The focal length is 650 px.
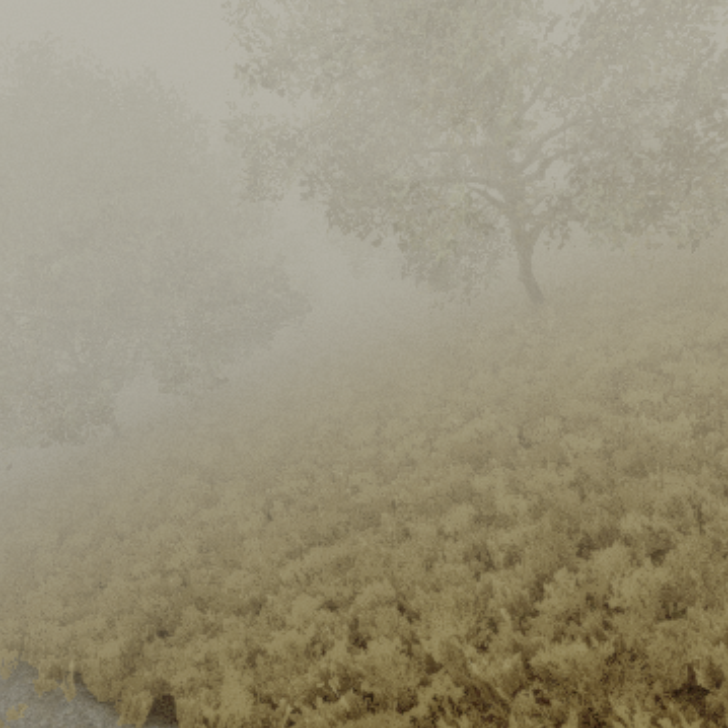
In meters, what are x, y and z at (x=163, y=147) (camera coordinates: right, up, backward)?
(-9.02, 9.46, -28.77)

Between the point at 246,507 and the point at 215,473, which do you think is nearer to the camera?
the point at 246,507

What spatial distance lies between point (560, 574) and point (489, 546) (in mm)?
1307

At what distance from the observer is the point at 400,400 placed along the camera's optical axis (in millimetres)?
16902

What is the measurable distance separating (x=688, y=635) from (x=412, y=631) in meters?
2.76

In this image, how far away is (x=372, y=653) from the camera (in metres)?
6.62

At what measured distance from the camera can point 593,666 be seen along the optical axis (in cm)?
522

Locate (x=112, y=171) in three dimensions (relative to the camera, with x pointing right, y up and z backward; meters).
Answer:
(-11.38, 8.50, -28.78)

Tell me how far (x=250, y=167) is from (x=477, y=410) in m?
12.5

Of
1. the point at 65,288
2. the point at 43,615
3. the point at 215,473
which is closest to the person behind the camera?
the point at 43,615

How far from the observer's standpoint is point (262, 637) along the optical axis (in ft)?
26.3

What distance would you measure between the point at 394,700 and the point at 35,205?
3059 cm

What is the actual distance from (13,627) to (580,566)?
32.0 feet

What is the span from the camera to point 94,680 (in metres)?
7.87

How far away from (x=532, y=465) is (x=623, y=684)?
4938 mm

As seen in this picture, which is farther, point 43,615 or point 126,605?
point 43,615

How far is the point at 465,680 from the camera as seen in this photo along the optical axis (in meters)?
6.07

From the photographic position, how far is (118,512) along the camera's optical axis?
56.8 ft

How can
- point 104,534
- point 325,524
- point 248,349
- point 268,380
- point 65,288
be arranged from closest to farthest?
point 325,524, point 104,534, point 65,288, point 268,380, point 248,349

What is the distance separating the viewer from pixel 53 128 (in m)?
27.7

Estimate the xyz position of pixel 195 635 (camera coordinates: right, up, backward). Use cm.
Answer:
(-242, -389, -874)

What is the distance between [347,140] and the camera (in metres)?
19.2

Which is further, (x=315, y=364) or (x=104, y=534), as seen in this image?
(x=315, y=364)
